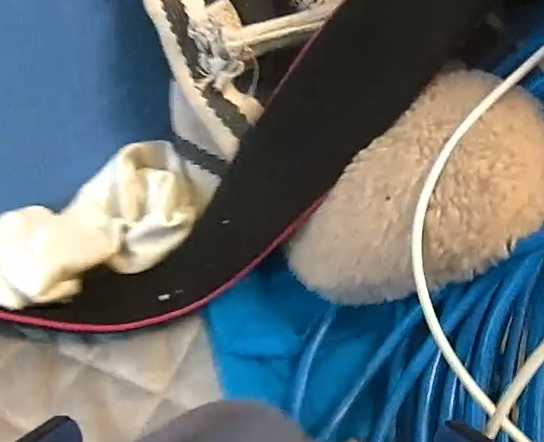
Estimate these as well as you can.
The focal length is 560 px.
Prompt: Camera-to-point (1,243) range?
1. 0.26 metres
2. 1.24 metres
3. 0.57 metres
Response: 1

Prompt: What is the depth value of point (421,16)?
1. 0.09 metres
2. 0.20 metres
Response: 2

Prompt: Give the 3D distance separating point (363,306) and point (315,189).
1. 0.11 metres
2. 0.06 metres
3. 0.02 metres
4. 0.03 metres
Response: 2

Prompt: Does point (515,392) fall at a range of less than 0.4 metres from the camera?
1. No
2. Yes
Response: 2

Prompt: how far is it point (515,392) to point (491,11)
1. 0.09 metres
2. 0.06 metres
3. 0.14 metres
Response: 3

